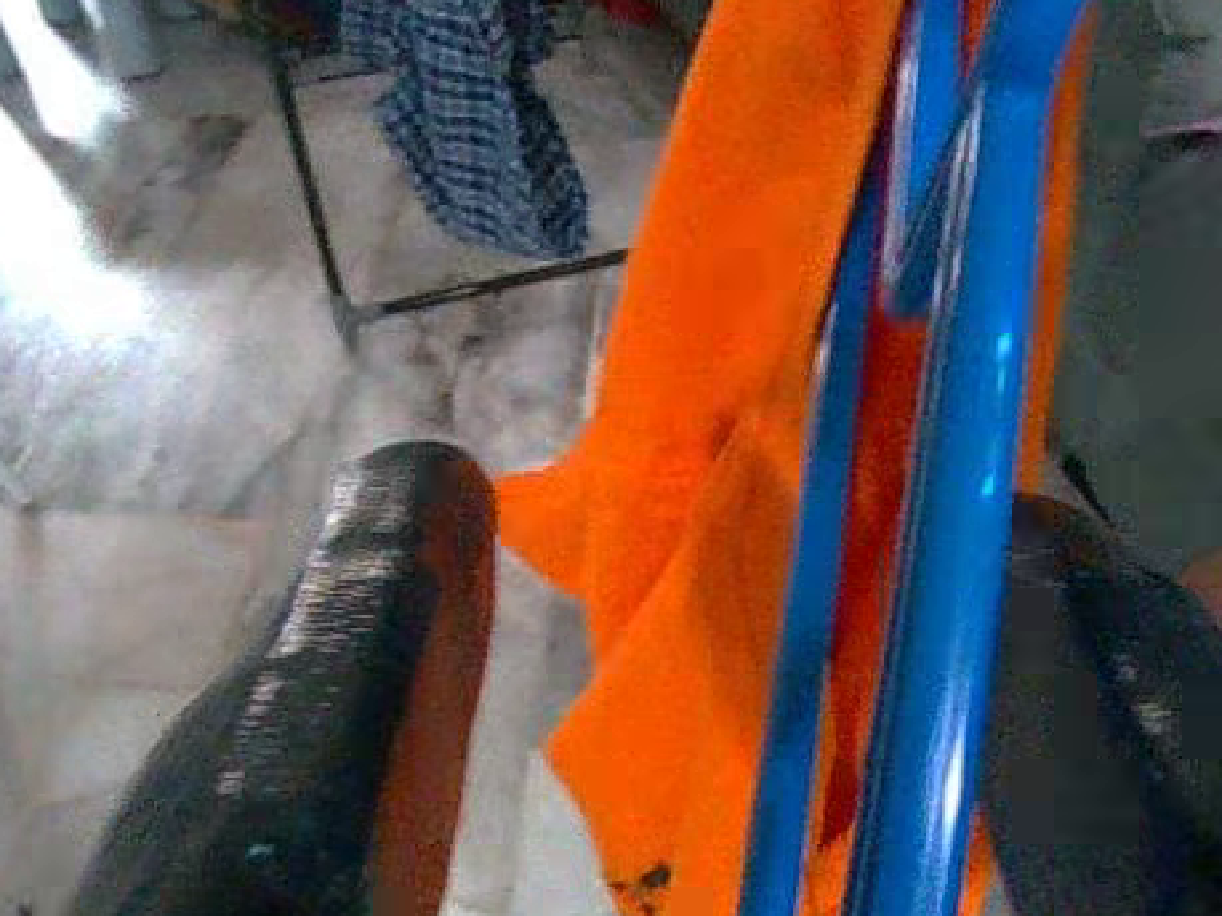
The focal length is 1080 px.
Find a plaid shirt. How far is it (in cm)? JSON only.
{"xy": [459, 19], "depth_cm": 72.0}
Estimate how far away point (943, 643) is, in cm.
7.3
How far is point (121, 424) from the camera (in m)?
1.23
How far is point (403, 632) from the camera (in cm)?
6.9
